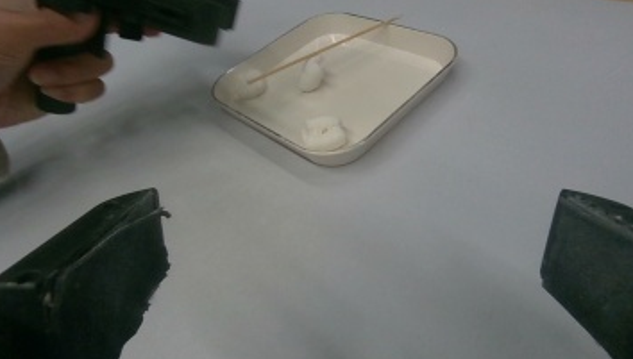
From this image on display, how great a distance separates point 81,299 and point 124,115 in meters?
0.321

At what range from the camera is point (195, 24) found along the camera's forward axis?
0.789 feet

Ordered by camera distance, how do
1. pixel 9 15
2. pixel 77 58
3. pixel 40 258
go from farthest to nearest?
pixel 77 58, pixel 9 15, pixel 40 258

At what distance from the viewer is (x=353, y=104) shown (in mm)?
287

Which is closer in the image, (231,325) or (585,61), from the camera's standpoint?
(231,325)

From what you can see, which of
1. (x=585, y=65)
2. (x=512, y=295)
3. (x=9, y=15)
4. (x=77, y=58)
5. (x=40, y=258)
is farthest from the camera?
(x=585, y=65)

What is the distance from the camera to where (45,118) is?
36.6 cm

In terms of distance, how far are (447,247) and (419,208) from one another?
2.8 cm

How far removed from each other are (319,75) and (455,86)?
10.2cm

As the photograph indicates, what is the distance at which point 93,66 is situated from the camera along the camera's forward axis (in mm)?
250

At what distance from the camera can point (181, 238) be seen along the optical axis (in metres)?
0.234

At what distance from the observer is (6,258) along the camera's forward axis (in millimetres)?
252

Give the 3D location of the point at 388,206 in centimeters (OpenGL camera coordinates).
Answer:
(4.1, -1.5, -22.1)

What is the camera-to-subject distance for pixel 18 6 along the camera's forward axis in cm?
21.9

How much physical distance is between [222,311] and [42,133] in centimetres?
27.7

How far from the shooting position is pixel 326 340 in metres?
0.178

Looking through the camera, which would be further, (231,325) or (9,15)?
(9,15)

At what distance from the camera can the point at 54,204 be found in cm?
27.9

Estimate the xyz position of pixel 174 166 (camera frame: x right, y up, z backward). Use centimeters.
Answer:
(-10.3, 0.9, -28.0)

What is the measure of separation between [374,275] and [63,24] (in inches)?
8.91

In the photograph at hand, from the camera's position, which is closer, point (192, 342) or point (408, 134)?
point (192, 342)

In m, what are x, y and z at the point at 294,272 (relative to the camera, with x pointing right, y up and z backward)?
(-0.012, -0.049, -0.204)

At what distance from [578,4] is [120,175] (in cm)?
39.2
